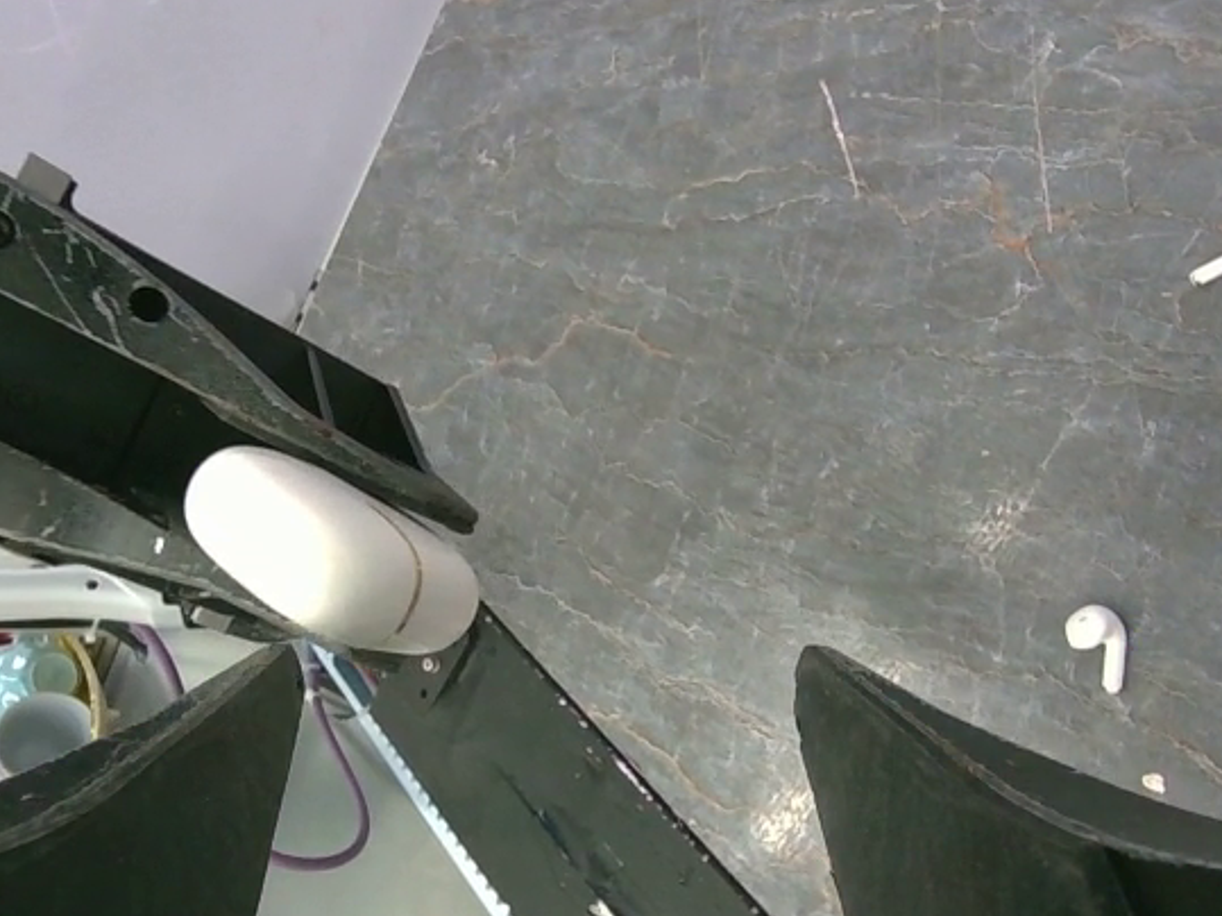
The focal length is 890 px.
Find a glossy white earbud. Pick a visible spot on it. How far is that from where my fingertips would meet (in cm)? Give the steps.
Where the fingertips would meet: pixel (546, 667), depth: about 14.9 cm
Glossy white earbud: pixel (1093, 626), depth: about 31.8 cm
Forward = object depth - fingertip depth = 31.8 - 14.9 = 16.9 cm
Right of the fingertips: about 19.6 cm
Down from the fingertips: about 0.9 cm
Total distance = sqrt(forward^2 + right^2 + down^2) = sqrt(16.9^2 + 19.6^2 + 0.9^2) = 25.9 cm
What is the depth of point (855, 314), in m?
0.404
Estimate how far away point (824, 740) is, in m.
0.133
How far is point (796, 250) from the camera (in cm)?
42.8
